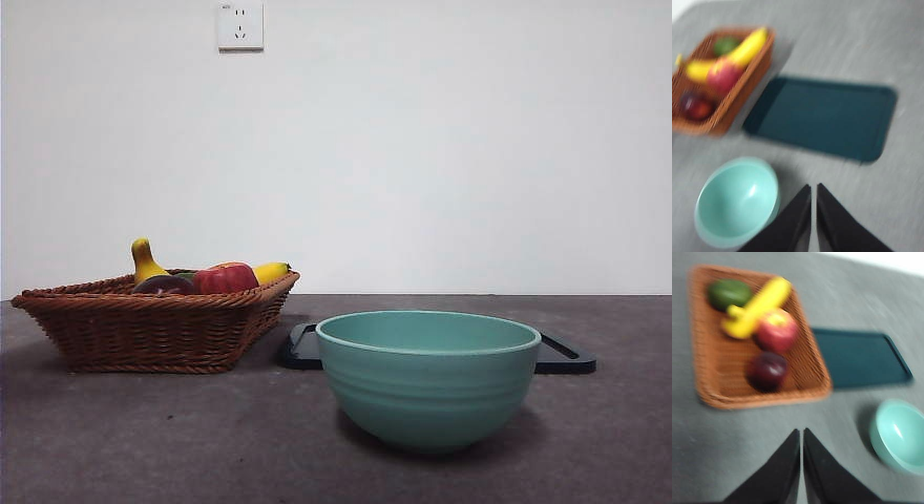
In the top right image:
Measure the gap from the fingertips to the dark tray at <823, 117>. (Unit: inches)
13.2 in
